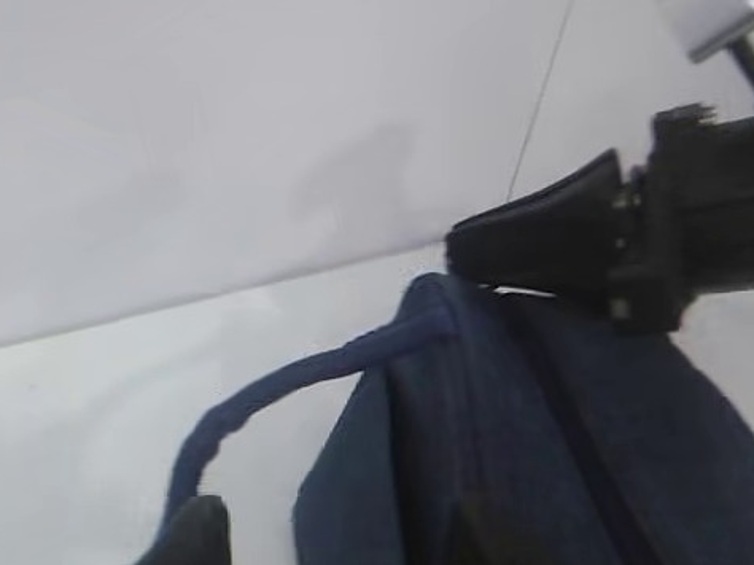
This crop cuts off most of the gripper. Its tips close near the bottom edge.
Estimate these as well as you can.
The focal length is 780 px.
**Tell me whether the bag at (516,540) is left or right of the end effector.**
It's right for the bag at (516,540).

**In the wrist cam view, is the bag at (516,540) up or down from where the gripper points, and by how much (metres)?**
The bag at (516,540) is 0.013 meters up.

